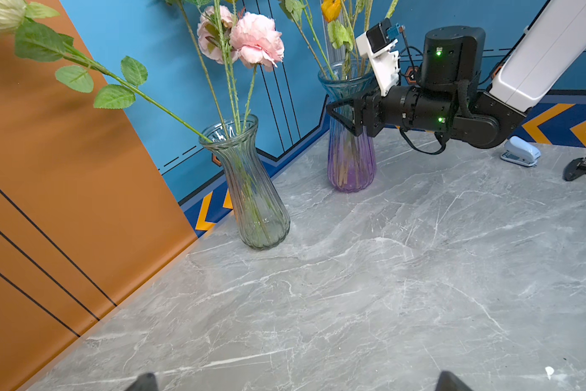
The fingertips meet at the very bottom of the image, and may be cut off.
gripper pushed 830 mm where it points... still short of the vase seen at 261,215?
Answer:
No
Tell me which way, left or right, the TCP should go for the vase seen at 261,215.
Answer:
Left
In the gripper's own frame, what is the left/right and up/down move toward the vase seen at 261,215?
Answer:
69 mm to the left, then 128 mm down
